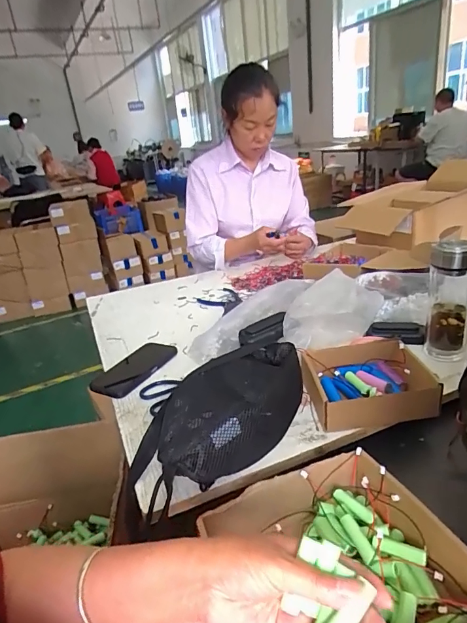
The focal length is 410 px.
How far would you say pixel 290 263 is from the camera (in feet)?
4.182

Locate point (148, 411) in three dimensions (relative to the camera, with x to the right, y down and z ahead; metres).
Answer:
(-0.133, 0.157, 0.642)

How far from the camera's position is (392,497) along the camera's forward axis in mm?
425

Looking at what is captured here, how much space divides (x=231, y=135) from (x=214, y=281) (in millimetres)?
506

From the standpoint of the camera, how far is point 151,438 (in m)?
0.521

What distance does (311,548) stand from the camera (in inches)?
11.56

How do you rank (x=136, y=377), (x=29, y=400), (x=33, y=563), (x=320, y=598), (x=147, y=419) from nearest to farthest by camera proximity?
1. (x=320, y=598)
2. (x=33, y=563)
3. (x=147, y=419)
4. (x=136, y=377)
5. (x=29, y=400)

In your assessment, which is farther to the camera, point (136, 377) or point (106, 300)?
point (106, 300)

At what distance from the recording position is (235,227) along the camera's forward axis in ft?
4.492

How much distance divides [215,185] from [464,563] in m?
1.206

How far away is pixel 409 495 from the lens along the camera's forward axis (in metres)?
0.412

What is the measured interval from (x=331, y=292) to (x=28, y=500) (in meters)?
0.654

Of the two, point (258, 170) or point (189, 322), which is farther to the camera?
point (258, 170)

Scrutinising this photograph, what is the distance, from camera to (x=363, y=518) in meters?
0.439

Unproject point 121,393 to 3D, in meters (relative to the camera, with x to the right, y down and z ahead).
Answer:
(-0.188, 0.139, 0.692)

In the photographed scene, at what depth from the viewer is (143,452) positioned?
0.519 m

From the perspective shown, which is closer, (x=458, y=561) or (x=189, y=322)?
(x=458, y=561)

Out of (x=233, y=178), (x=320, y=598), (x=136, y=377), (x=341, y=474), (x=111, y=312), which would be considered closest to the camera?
(x=320, y=598)

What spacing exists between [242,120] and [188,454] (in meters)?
1.097

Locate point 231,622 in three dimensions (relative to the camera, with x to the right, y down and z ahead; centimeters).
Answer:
(-0.1, 20.9, 27.6)

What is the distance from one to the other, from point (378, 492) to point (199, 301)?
71.7 centimetres

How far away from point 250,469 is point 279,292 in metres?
0.459

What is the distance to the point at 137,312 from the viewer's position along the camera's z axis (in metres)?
1.079
